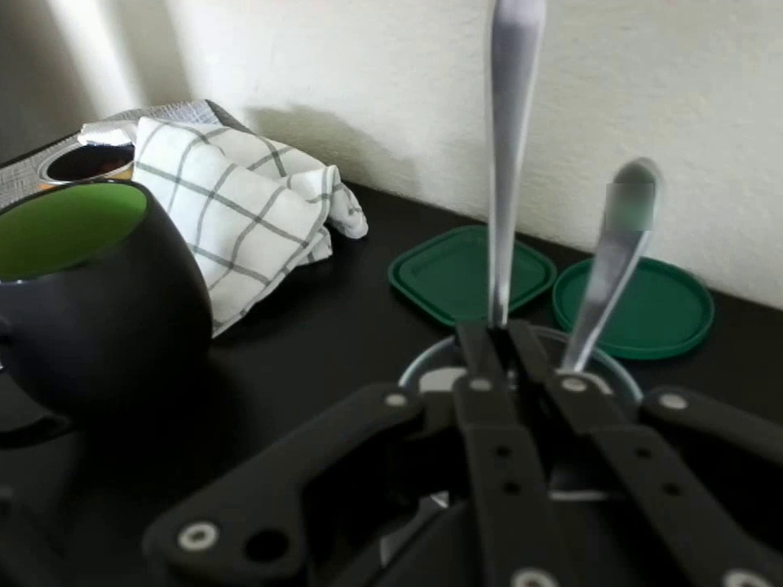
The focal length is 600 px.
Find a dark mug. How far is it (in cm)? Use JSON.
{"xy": [81, 275], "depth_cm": 25.4}
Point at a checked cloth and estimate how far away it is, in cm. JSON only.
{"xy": [251, 196], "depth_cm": 40.4}
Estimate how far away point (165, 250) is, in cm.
28.8
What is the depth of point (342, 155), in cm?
51.8
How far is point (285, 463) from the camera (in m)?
0.100
